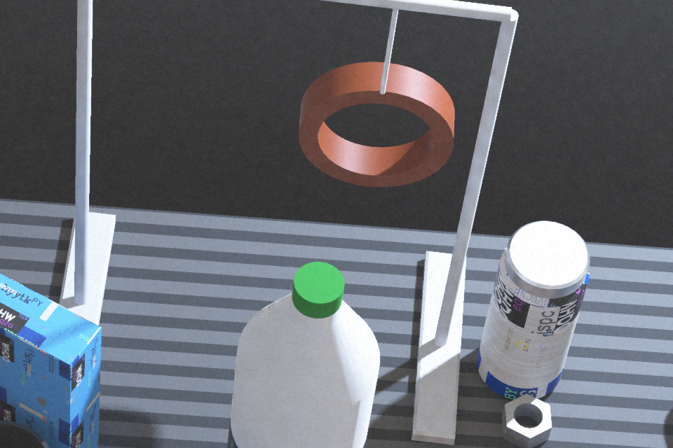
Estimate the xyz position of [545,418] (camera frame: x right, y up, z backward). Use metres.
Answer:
(0.148, -0.138, -1.852)

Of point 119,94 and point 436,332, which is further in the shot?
point 119,94

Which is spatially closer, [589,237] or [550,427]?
[550,427]

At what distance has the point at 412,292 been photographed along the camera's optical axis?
1927 millimetres

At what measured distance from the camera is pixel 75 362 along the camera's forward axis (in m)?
1.67

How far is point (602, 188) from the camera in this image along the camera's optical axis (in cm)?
229.7

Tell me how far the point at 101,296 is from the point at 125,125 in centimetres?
38.2

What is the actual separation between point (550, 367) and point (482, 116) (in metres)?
0.24

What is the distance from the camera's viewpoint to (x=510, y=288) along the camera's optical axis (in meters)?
1.78

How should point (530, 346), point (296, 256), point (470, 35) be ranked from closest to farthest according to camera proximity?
point (530, 346) < point (296, 256) < point (470, 35)

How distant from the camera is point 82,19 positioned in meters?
1.63

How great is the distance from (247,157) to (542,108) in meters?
0.26

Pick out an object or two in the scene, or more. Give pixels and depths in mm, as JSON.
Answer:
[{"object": "nut", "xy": [531, 411], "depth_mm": 1865}, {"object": "bottle", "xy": [305, 369], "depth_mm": 1568}]

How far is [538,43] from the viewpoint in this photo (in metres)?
2.14

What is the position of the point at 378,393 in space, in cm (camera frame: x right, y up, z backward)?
(3.0, -12.1, -187.2)

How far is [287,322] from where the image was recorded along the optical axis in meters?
1.56

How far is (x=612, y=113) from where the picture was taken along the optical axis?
2.21 metres

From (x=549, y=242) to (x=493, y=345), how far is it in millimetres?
99
